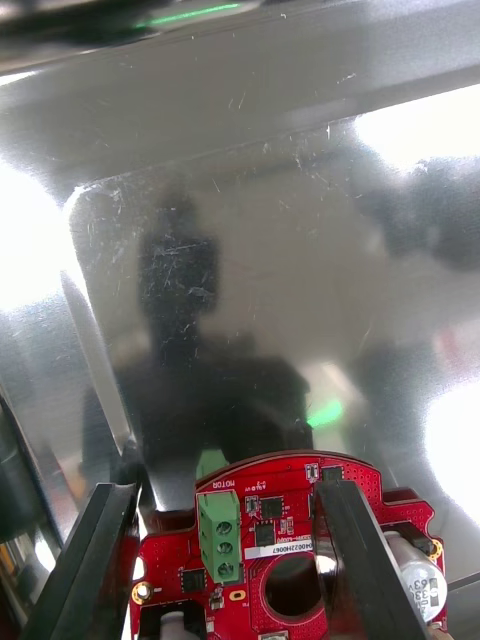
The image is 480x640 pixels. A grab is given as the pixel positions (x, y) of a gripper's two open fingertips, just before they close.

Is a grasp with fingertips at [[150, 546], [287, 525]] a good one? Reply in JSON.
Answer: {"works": true}

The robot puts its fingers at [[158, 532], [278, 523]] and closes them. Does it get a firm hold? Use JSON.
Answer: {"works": true}

